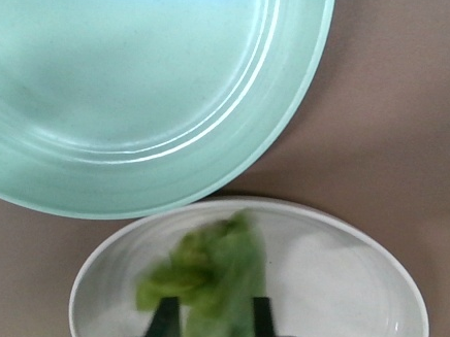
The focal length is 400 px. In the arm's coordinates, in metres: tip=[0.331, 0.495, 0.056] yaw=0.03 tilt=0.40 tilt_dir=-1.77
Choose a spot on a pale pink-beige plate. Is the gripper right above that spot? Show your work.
Pale pink-beige plate: pixel (354, 294)
Going straight down, the gripper lands at: (223, 270)
Gap right in the image ≈ 0.067 m
Gap up in the image ≈ -0.026 m
Image right, in the arm's axes = (cos(yaw), sin(yaw)) = (cos(0.03), sin(0.03)) = (1.000, 0.030)
Image up, in the arm's axes = (-sin(yaw), cos(yaw)) = (-0.030, 1.000)
Move = gap right × image right + gap up × image up = 0.067 × (1.000, 0.030) + (-0.026) × (-0.030, 1.000) = (0.068, -0.024) m
Target = tip + move = (0.331, 0.495) + (0.068, -0.024) = (0.399, 0.471) m
Distance to move = √(0.068² + (-0.024)²) = 0.072 m
Lined up (within 0.02 m)? 0.072 ≥ 0.02, so no
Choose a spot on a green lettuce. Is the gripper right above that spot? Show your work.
Green lettuce: pixel (213, 283)
Going straight down, the gripper lands at: (223, 270)
Gap right in the image ≈ -0.004 m
Gap up in the image ≈ -0.006 m
Image right, in the arm's axes = (cos(yaw), sin(yaw)) = (cos(0.03), sin(0.03)) = (1.000, 0.030)
Image up, in the arm's axes = (-sin(yaw), cos(yaw)) = (-0.030, 1.000)
Move = gap right × image right + gap up × image up = -0.004 × (1.000, 0.030) + (-0.006) × (-0.030, 1.000) = (-0.004, -0.006) m
Target = tip + move = (0.331, 0.495) + (-0.004, -0.006) = (0.327, 0.489) m
Distance to move = √((-0.004)² + (-0.006)²) = 0.007 m
Lined up (within 0.02 m)? 0.007 < 0.02, so yes
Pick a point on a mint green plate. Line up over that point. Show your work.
Mint green plate: pixel (116, 56)
Going straight down, the gripper lands at: (223, 270)
Gap right in the image ≈ -0.043 m
Gap up in the image ≈ 0.095 m
Image right, in the arm's axes = (cos(yaw), sin(yaw)) = (cos(0.03), sin(0.03)) = (1.000, 0.030)
Image up, in the arm's axes = (-sin(yaw), cos(yaw)) = (-0.030, 1.000)
Move = gap right × image right + gap up × image up = -0.043 × (1.000, 0.030) + 0.095 × (-0.030, 1.000) = (-0.046, 0.094) m
Target = tip + move = (0.331, 0.495) + (-0.046, 0.094) = (0.285, 0.589) m
Distance to move = √((-0.046)² + 0.094²) = 0.105 m
Lined up to begin with (within 0.02 m)? 0.105 ≥ 0.02, so no
